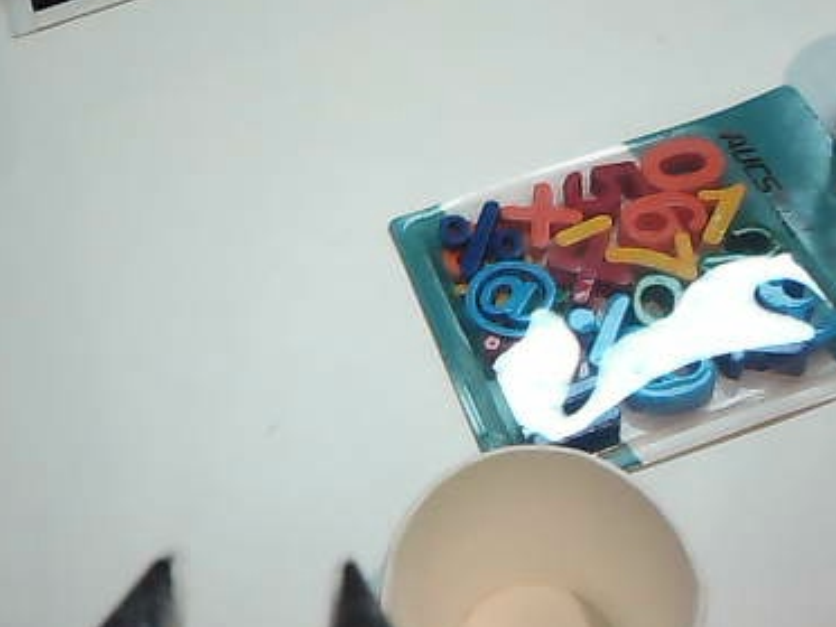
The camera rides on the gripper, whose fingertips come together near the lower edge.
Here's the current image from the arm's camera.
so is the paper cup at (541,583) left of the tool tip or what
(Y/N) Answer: N.
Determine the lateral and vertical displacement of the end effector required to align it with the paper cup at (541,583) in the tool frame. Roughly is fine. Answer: Right: 3 in, then down: 7 in.
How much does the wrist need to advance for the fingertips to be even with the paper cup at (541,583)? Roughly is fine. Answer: 6 in.
